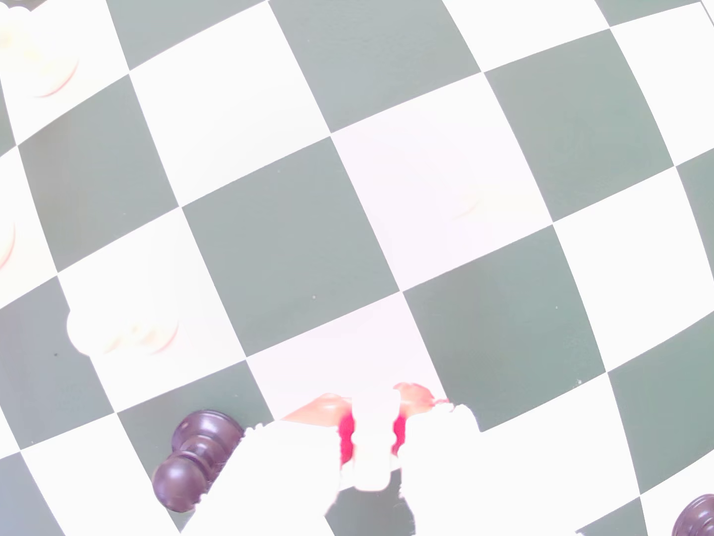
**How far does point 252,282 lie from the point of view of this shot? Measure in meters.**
0.133

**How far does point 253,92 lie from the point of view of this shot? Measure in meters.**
0.132

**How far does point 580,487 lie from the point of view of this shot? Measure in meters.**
0.131

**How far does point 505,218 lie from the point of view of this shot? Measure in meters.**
0.130

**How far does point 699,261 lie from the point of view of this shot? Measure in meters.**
0.128

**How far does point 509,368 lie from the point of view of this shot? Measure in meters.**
0.131

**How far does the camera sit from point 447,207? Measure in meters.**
0.130

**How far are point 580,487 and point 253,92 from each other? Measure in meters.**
0.121

